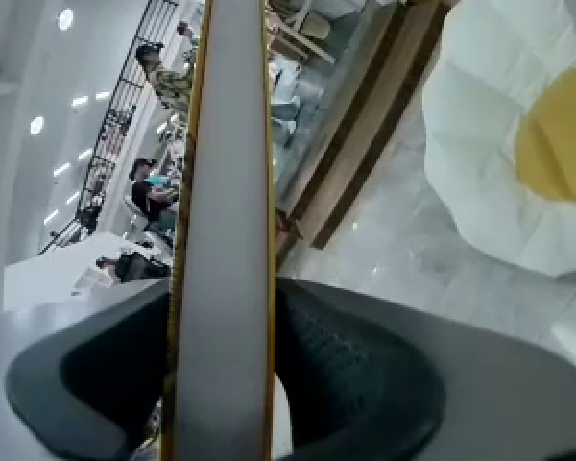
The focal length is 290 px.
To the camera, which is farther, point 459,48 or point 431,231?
point 431,231

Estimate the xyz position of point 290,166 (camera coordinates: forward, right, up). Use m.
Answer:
(2.589, 0.034, 0.573)

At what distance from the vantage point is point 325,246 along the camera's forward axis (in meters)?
2.08

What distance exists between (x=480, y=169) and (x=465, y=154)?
7.1cm

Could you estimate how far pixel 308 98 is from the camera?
264.6 centimetres

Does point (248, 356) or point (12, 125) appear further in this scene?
point (12, 125)

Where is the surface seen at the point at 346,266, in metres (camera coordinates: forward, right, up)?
(1.802, 0.349, -0.217)

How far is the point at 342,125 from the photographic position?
2052 mm

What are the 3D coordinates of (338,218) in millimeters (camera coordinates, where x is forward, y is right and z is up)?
(2011, 346, 78)

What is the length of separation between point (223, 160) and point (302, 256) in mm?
2242

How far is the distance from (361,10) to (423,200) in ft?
5.83

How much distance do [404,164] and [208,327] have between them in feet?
5.54

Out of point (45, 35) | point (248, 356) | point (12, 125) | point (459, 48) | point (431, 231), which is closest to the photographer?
point (248, 356)

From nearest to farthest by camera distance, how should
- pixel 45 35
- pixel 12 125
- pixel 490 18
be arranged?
pixel 490 18, pixel 45 35, pixel 12 125

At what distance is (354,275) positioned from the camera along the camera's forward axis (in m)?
1.71

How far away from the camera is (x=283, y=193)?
101.58 inches

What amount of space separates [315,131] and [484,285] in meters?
1.74

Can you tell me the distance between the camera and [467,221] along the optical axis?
2.674ft

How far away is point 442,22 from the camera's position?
1.50 m

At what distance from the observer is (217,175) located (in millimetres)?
97

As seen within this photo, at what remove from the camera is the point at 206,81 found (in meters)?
0.10

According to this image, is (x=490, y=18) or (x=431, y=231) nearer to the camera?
(x=490, y=18)
